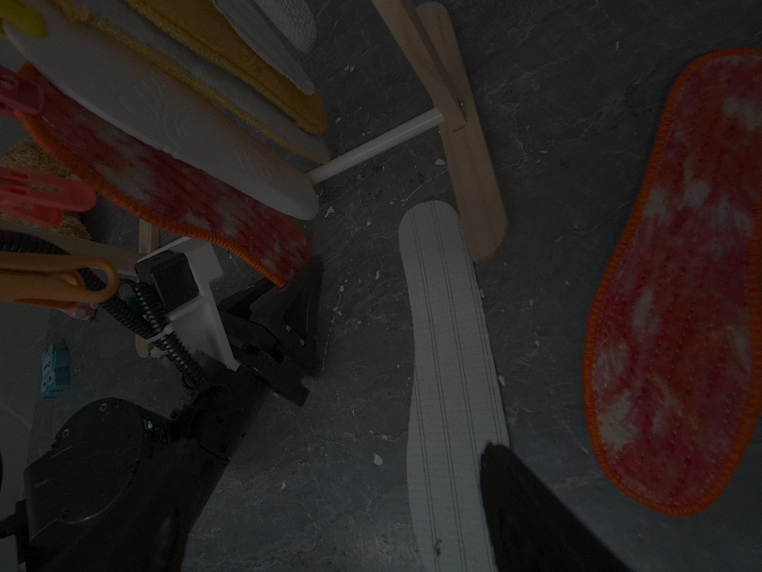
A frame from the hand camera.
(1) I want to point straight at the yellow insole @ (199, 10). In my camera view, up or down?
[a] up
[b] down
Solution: [a] up
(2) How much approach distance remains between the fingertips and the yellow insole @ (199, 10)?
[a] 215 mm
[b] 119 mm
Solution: [a] 215 mm
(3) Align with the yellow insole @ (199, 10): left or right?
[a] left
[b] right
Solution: [a] left
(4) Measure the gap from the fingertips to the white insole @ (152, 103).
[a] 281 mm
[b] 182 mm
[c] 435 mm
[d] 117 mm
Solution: [b] 182 mm
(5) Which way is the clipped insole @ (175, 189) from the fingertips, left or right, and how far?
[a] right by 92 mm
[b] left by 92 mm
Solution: [b] left by 92 mm
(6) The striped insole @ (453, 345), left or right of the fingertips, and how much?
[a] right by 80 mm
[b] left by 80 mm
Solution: [a] right by 80 mm
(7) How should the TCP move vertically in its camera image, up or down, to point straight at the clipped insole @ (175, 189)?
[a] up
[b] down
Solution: [a] up
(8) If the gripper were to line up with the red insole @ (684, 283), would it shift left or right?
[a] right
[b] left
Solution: [a] right
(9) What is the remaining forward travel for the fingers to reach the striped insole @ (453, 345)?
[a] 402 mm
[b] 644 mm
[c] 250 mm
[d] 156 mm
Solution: [d] 156 mm
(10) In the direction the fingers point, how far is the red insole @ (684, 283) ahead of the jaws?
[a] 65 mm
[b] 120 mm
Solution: [b] 120 mm
